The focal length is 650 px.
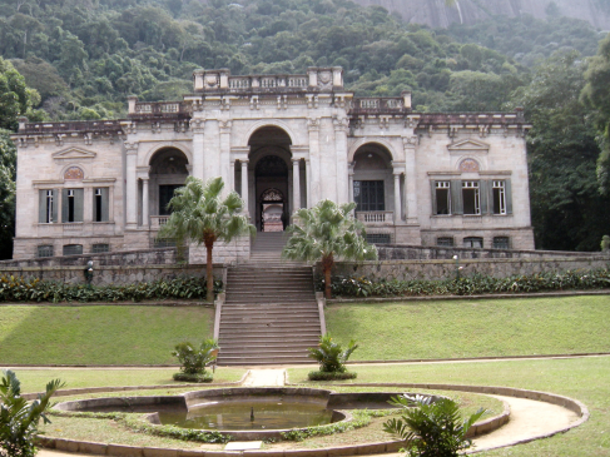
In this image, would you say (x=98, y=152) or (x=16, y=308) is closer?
(x=16, y=308)

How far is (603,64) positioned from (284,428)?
3251 cm

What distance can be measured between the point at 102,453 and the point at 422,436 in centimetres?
457

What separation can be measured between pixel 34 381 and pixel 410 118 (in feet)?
91.1

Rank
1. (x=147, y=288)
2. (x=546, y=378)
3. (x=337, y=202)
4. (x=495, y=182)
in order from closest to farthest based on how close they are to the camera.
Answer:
(x=546, y=378) → (x=147, y=288) → (x=337, y=202) → (x=495, y=182)

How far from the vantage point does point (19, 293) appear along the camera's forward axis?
2654cm

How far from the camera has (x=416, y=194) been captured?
3899 cm

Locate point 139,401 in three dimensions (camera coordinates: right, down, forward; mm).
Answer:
(-3247, 3395, 12712)

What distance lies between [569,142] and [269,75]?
2120cm

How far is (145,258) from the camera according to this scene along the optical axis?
32.4 metres

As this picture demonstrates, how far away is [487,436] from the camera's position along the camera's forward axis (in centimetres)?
986

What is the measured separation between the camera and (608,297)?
26.3 m

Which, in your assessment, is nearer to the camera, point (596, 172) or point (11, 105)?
point (596, 172)

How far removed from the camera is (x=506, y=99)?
58.4 metres

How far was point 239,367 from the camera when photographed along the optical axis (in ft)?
70.7

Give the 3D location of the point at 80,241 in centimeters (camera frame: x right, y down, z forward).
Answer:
(-1348, 75, 3882)

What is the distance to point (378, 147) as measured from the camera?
3983cm

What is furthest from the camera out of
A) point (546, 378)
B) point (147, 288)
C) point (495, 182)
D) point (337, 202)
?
point (495, 182)

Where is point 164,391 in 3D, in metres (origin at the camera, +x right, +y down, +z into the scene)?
(-3.10, 3.60, 14.33)

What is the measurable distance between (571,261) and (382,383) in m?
17.2

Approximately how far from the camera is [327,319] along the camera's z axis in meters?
25.1

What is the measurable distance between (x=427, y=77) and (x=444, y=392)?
6755 cm

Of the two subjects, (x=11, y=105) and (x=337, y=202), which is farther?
(x=11, y=105)
